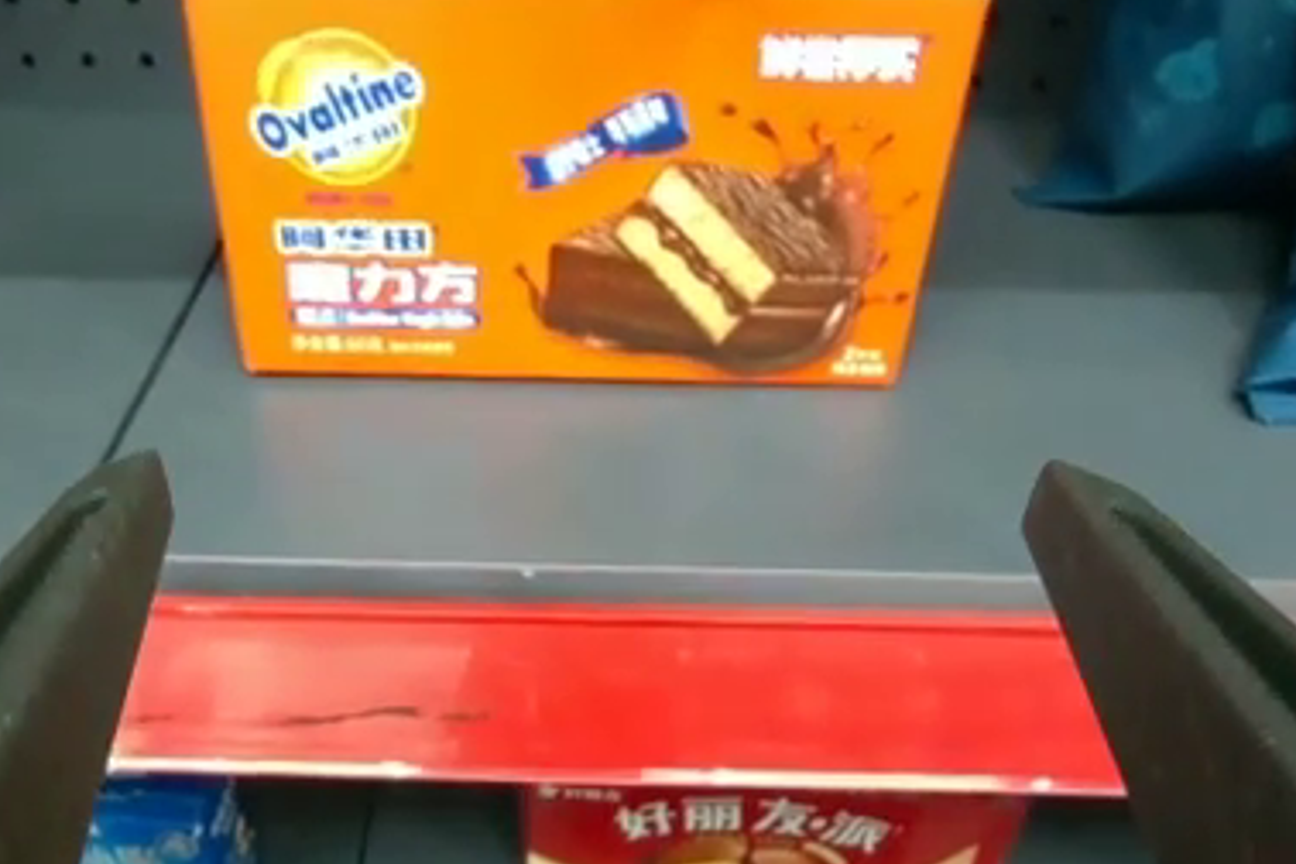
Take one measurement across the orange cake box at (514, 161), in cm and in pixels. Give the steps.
Physical size ≈ 18.5 cm
Edge pixels: (209, 159), (946, 164)
Apparent size = √((946 − 209)² + (164 − 159)²) = 737 px
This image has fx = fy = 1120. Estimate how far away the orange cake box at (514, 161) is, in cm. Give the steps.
Depth = focal length × physical size ÷ apparent size = 1120 × 18.5 ÷ 737 = 28.1 cm
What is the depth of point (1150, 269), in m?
0.365
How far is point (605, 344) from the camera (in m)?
0.305
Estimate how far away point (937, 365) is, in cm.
31.7
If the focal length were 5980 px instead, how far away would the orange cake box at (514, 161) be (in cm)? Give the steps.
Depth = focal length × physical size ÷ apparent size = 5980 × 18.5 ÷ 737 = 150.1 cm
